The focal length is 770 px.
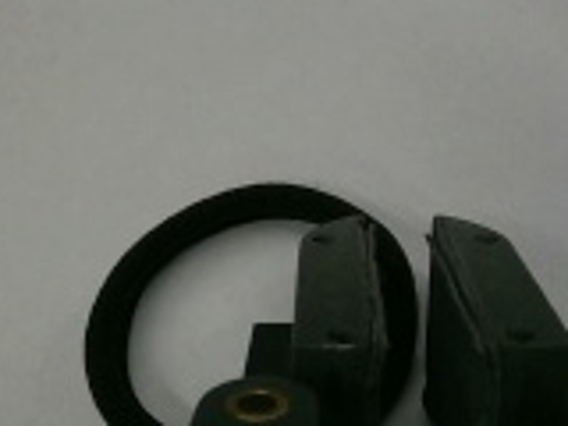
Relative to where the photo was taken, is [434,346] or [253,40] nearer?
[434,346]

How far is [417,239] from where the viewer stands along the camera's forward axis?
0.120 metres

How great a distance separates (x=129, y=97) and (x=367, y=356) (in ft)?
0.289

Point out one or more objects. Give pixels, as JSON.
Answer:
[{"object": "ring", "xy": [268, 197]}]

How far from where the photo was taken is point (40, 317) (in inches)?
4.94

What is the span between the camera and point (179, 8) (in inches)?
6.03

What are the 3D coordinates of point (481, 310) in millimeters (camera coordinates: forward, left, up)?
(76, -20, -10)

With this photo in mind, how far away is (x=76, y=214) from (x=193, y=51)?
38 millimetres

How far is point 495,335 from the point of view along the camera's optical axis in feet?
0.234

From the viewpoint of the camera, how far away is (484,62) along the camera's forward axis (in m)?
0.135

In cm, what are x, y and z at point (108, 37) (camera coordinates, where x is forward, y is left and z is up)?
(15.3, 3.4, 3.4)

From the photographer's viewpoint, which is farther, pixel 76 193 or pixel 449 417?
pixel 76 193

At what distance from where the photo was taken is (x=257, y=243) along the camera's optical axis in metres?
0.125

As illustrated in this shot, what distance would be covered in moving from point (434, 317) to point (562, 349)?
0.021 metres

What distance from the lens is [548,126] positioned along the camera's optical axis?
0.126m

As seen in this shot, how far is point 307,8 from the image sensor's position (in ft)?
0.484

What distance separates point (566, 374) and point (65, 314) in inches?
3.23
